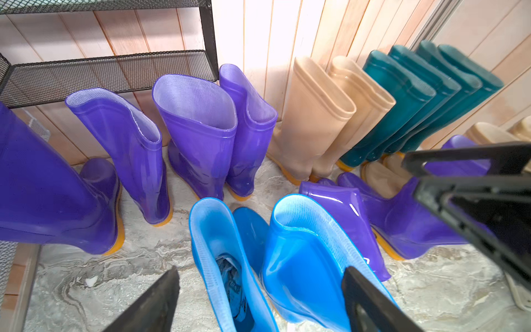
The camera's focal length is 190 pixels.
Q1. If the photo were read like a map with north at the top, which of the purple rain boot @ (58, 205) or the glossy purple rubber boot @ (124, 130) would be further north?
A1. The glossy purple rubber boot.

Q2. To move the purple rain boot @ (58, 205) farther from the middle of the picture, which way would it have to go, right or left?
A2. Left.

